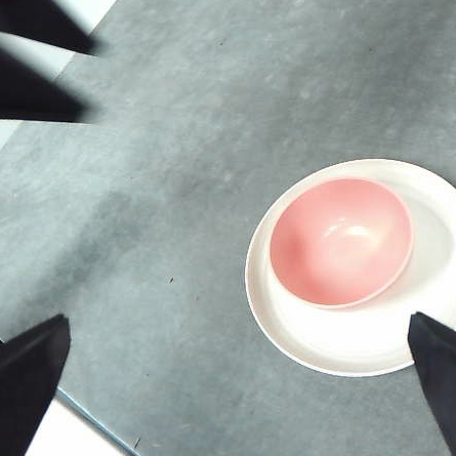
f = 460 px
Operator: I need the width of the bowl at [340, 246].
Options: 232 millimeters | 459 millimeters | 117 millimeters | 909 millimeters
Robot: 117 millimeters
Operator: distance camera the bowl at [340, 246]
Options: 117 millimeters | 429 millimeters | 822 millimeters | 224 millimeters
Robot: 429 millimeters
